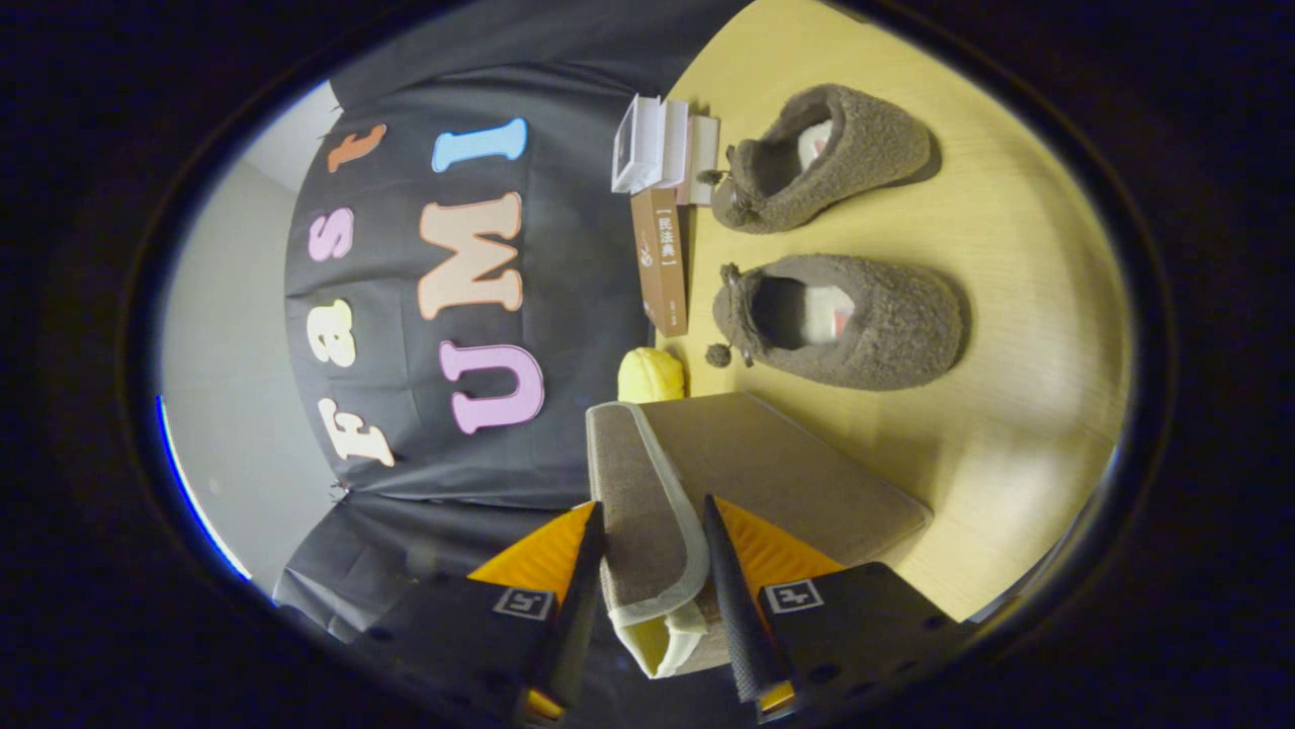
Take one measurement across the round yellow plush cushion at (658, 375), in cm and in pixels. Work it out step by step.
Physical size ≈ 11.3 cm
Edges: (618, 375), (683, 375)
Size in pixels = 683 − 618 = 65 px
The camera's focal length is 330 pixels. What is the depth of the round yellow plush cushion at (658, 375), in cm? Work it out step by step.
Depth = focal length × physical size ÷ size in pixels = 330 × 11.3 ÷ 65 = 57.4 cm
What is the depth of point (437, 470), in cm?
95.7
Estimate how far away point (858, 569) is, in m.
0.06
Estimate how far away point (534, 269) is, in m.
0.81
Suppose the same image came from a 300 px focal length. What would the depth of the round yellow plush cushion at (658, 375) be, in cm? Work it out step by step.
Depth = focal length × physical size ÷ size in pixels = 300 × 11.3 ÷ 65 = 52.2 cm
